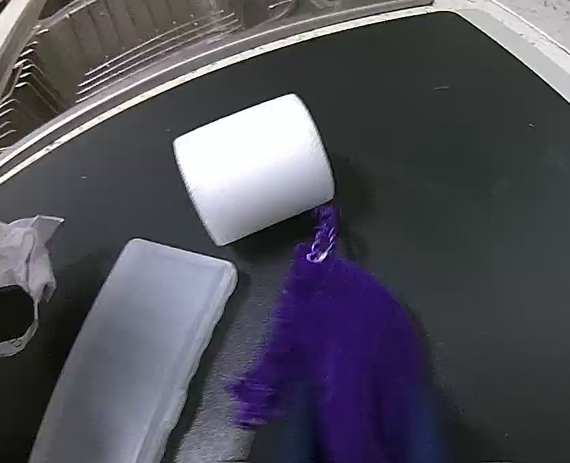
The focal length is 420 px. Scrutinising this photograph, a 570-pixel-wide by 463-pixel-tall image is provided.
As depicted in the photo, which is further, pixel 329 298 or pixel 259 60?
pixel 259 60

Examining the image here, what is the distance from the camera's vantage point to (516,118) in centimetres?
18.0

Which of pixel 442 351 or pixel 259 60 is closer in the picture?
pixel 442 351

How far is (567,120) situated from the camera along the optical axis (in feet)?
0.576

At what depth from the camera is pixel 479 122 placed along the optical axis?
0.181 m

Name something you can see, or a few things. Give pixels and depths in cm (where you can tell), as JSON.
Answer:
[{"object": "ball", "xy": [0, 257]}, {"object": "translucent plastic lid", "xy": [141, 366], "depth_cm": 13.2}, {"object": "purple mesh pouch", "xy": [353, 361]}, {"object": "white foam cylinder", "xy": [254, 168], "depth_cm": 13.0}]

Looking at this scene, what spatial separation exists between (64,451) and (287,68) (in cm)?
21.5

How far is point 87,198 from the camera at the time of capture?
198 millimetres

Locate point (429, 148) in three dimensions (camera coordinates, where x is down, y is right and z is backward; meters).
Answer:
(-0.038, 0.062, -0.175)

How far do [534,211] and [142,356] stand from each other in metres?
0.158

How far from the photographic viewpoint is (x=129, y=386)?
12.8cm

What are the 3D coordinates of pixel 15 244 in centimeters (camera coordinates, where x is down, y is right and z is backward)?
(0.1, -10.3, -13.6)

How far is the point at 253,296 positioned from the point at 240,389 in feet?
0.120

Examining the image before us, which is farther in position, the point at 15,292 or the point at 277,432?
the point at 15,292

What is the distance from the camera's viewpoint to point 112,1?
468 millimetres

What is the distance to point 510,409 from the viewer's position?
0.108m

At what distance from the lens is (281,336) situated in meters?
0.116

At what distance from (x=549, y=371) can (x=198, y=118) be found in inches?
7.79
